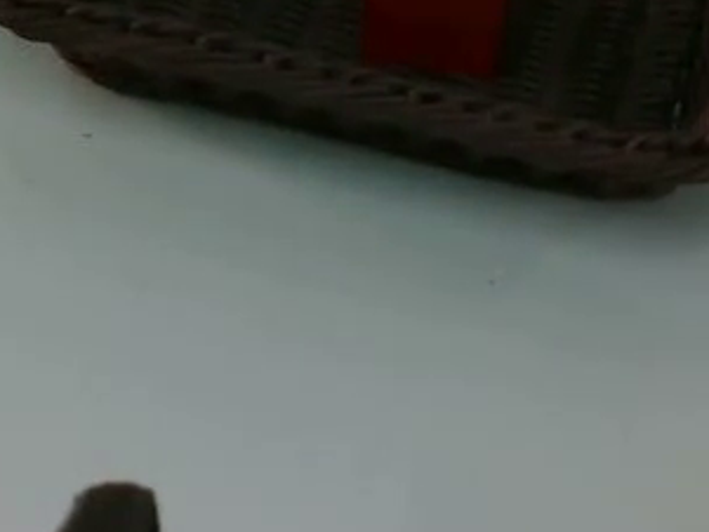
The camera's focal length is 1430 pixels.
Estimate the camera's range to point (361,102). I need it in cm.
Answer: Roughly 45.8 cm.
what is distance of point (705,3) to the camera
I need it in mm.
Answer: Roughly 540 mm.
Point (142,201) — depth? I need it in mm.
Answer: Roughly 505 mm.
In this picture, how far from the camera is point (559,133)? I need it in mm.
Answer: Roughly 443 mm.
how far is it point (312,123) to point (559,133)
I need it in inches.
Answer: Roughly 4.1 in.
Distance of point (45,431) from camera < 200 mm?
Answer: No.
